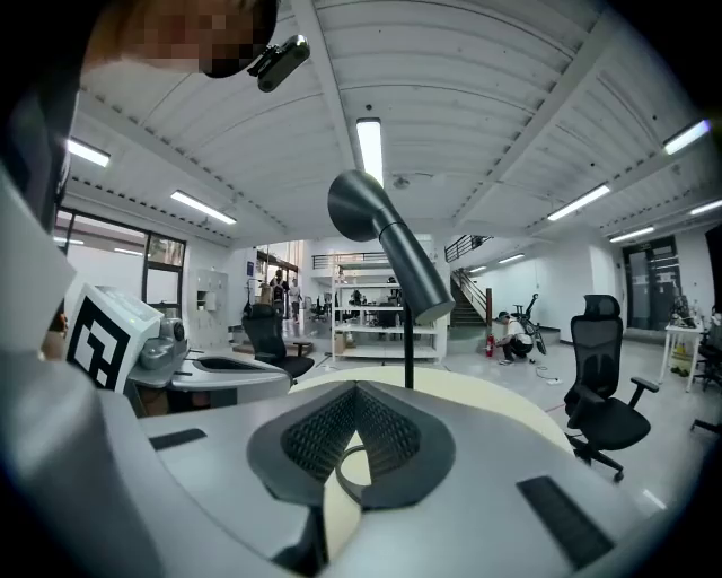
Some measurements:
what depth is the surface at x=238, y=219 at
3.08 m

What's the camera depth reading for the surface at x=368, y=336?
4.05 m

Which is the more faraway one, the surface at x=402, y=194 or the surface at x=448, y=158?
the surface at x=402, y=194

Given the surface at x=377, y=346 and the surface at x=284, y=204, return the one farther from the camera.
the surface at x=377, y=346

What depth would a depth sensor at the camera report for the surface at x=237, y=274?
4.44 m

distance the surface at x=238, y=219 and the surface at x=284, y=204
1.26 m

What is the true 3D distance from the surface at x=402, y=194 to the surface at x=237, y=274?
4.81 m

